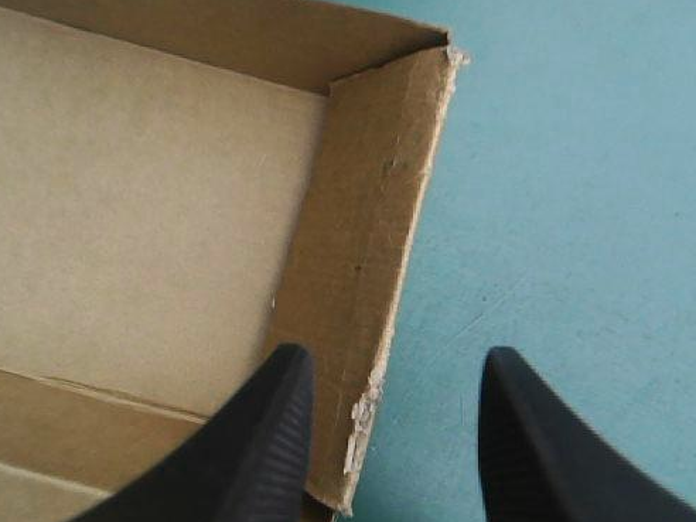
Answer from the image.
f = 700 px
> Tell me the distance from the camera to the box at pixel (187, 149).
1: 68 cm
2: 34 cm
2
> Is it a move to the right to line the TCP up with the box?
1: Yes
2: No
2
